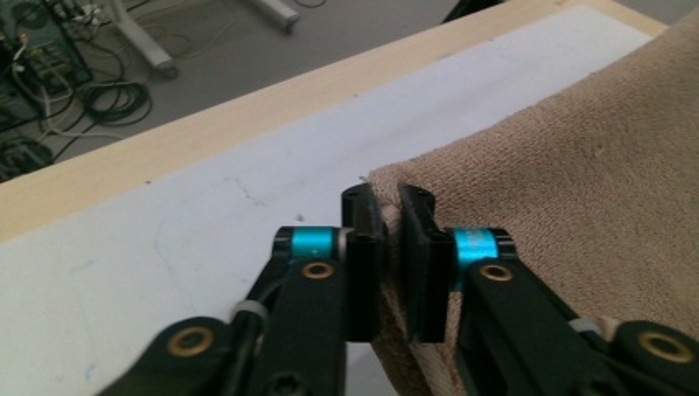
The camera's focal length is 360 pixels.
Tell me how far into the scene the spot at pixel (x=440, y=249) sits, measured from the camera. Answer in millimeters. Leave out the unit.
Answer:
78
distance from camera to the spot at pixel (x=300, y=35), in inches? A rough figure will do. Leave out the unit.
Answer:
61
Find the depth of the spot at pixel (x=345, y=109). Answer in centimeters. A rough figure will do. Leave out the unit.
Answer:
34
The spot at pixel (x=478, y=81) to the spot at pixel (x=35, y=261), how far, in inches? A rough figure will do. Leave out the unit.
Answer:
16
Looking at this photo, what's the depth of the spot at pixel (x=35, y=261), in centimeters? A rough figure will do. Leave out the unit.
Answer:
23
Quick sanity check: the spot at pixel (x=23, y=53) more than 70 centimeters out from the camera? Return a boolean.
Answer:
true
